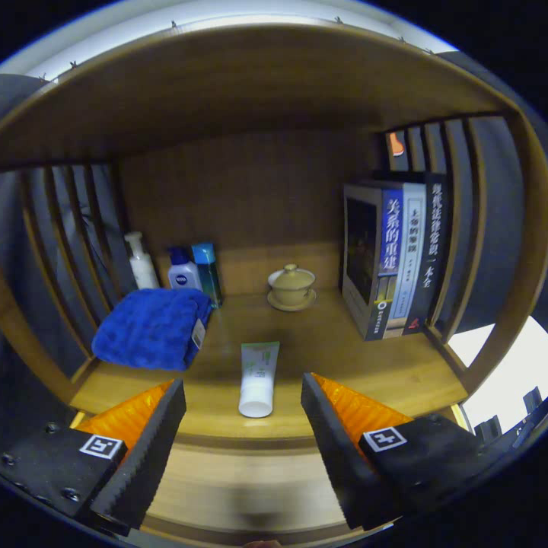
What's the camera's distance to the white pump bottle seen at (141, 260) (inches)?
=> 19.1 in
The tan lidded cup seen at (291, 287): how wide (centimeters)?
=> 7.7 cm
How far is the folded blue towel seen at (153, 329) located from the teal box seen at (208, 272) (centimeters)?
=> 17.2 cm
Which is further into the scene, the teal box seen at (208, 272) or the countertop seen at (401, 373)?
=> the teal box
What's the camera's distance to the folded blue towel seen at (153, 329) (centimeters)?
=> 35.3 cm
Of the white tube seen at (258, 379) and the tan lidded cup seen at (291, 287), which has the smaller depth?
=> the white tube
